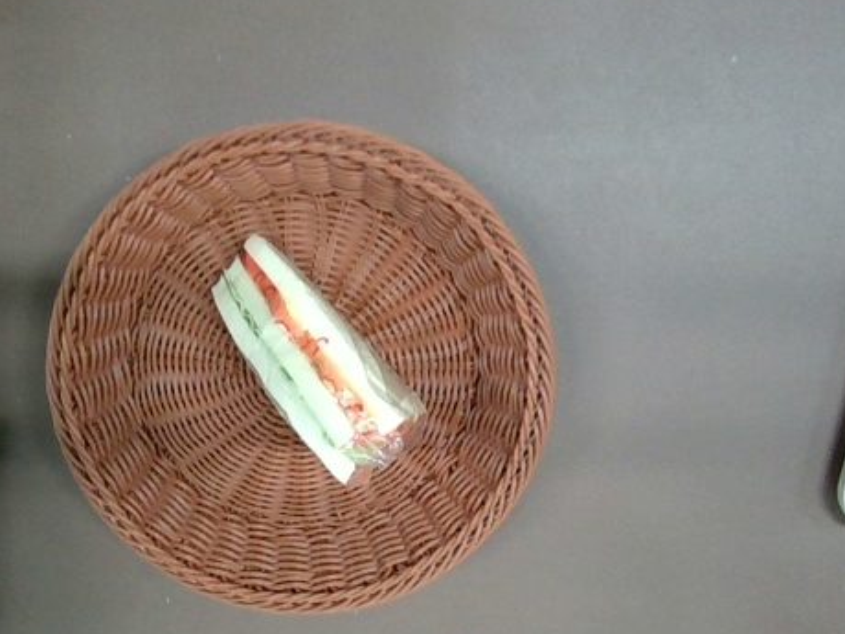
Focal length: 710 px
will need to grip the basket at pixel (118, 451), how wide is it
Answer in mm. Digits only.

291

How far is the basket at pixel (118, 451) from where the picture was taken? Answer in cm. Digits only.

44.4

